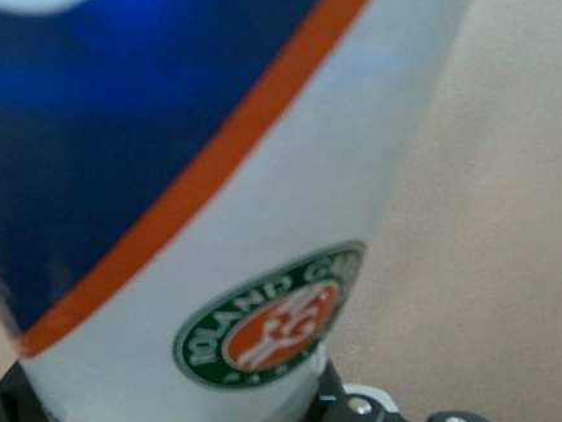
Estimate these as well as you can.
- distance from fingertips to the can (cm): 12.6
